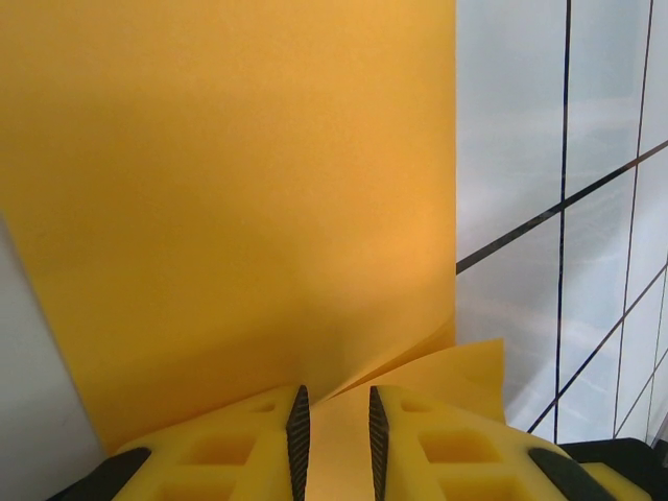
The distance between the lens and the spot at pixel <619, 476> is 10.9 cm.
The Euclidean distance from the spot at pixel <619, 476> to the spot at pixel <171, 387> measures 11.7 cm.
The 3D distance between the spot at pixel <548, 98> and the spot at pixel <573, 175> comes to 4.3 cm.
